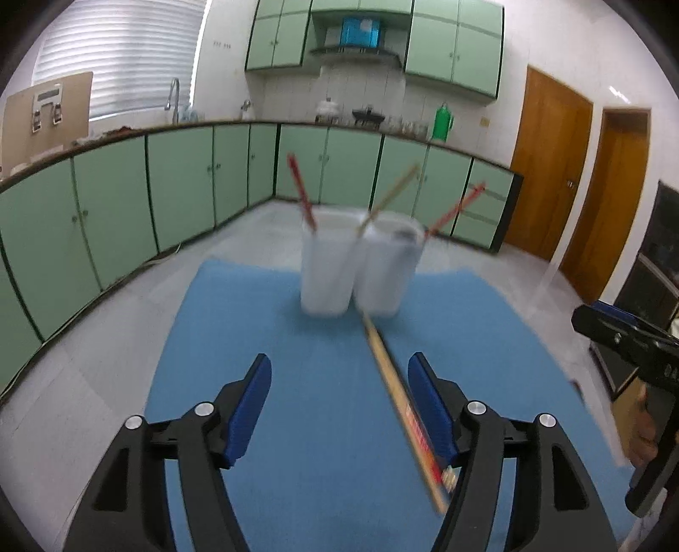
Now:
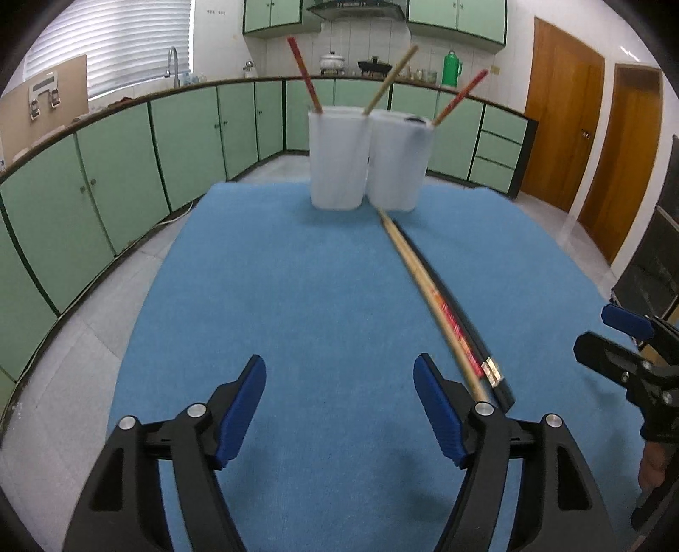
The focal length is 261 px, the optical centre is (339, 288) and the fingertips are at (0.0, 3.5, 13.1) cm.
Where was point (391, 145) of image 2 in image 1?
[379, 261]
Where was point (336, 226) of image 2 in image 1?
[323, 336]
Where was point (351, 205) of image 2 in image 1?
[338, 308]
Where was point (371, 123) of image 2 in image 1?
[362, 244]
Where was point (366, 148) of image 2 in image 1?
[355, 264]
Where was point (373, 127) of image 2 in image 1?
[363, 247]
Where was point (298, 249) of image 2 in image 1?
[289, 362]
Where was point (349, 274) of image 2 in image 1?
[334, 393]
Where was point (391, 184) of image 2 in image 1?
[376, 292]
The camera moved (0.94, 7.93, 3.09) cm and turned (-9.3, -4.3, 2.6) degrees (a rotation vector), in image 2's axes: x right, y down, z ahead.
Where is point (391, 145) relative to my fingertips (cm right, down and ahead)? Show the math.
Match in image 1: (379, 261)
Lens distortion: too large to triangulate
Depth by eye ≈ 25.8 cm
Right of the camera ≈ 5.9 cm
Down from the camera ≈ -16.1 cm
Offset = (right, down, depth) - fingertips = (5.9, -16.1, 25.8) - (0.0, 3.5, 13.1) = (5.9, -19.6, 12.7) cm
Is that point where the fingertips would close? no
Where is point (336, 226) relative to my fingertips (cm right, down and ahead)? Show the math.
Match in image 1: (323, 336)
Lens distortion: small
With the camera's turn undone = (323, 336) rotated by (9.3, 4.3, -2.6) degrees = (344, 293)
Disparity in y = 293 - 226 = 67 px
Pixels from centre = 293 - 288 = 5 px
Depth = (focal length · move down - pixels from centre · move ahead) / disparity = (261 · 7.93 - 5 · 3.09) / 67 = (2069.73 - 15.45) / 67 = 2054.28 / 67 = 30.7 cm
Right of the camera = (x - centre x) · depth / focal length = (336 - 339) · 30.7 / 261 = -0.4 cm
Down from the camera = (y - centre y) · depth / focal length = (226 - 288) · 30.7 / 261 = -7.3 cm
Offset = (right, down, depth) - fingertips = (-0.4, -7.3, 30.7) - (0.0, 3.5, 13.1) = (-0.4, -10.8, 17.6) cm
Is that point where the fingertips would close? no
